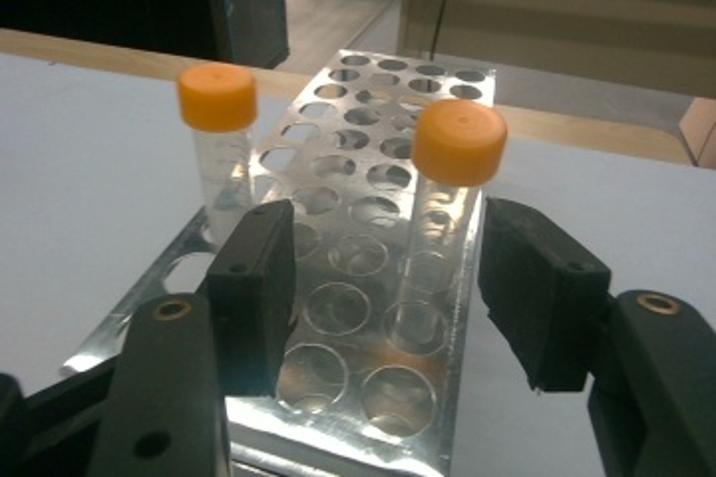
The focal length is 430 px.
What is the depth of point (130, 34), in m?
1.250
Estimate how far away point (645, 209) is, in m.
0.295
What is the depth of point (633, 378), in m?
0.062
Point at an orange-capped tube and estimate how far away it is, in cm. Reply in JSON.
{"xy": [215, 84], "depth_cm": 11.4}
